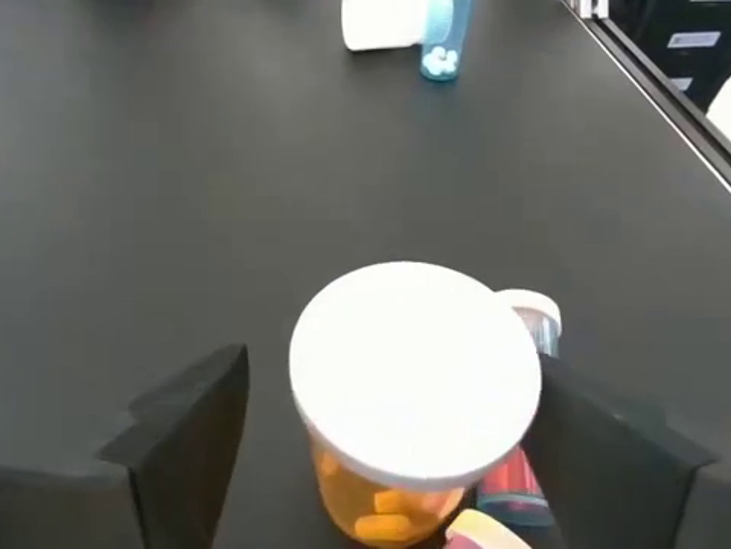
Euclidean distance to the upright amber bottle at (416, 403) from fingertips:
1.1 in
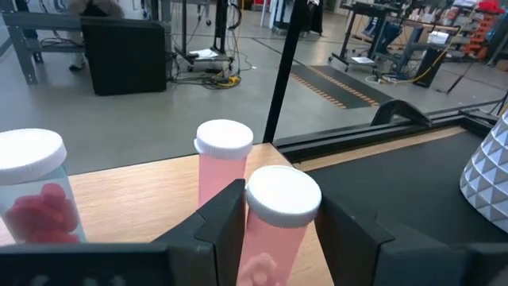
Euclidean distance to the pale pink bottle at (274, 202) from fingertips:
1.0 in
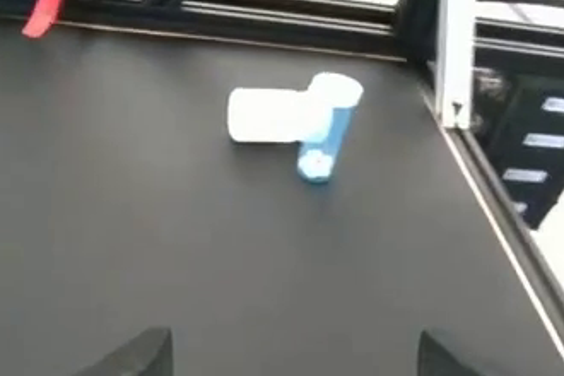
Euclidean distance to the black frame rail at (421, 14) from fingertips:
17.2 in
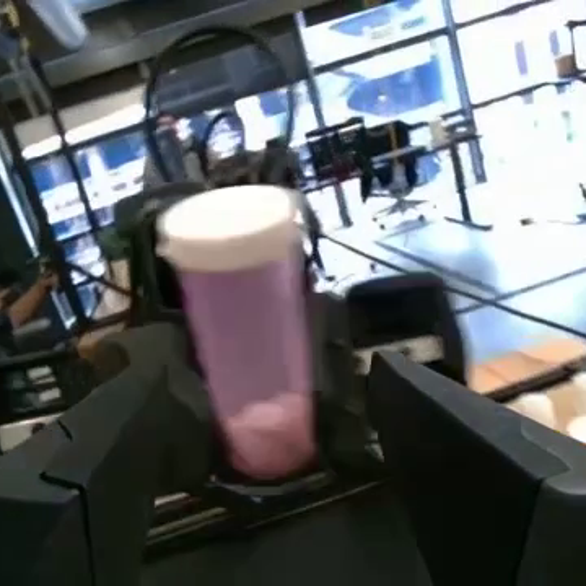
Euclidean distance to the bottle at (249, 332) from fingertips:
0.5 in
